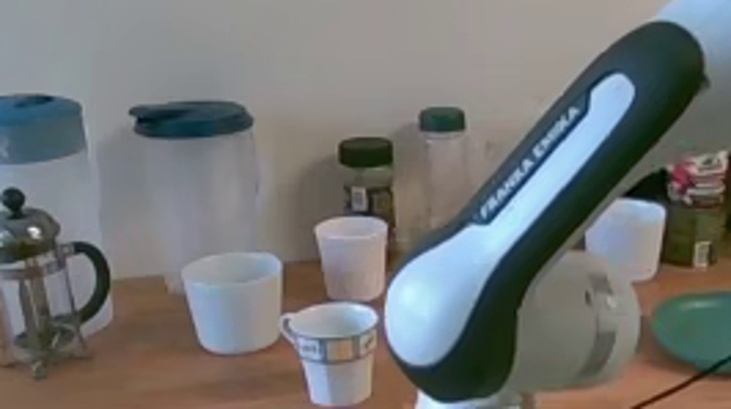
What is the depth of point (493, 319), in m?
0.62
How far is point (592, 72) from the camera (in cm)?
59.0
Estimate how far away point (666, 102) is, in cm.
56.5
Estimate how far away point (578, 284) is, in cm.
68.2
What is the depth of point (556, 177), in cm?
59.5
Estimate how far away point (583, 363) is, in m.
0.69
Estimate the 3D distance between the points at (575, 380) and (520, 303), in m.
0.10
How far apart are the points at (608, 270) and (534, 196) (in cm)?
12.8
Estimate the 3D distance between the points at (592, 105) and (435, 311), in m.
0.14
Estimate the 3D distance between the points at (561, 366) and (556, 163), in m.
0.14
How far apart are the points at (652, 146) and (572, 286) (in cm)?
12.4
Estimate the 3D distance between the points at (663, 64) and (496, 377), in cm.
20.0
